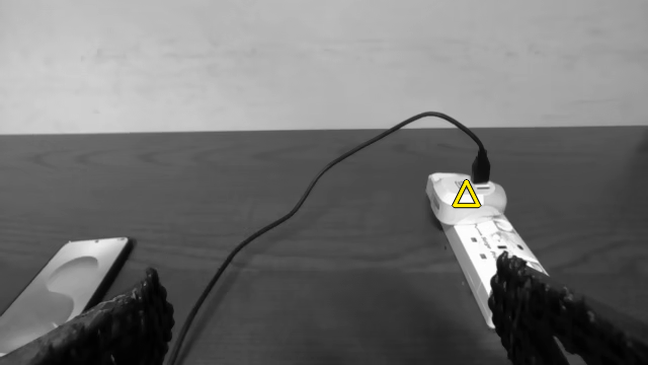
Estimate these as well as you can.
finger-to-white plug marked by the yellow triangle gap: 10.8 in
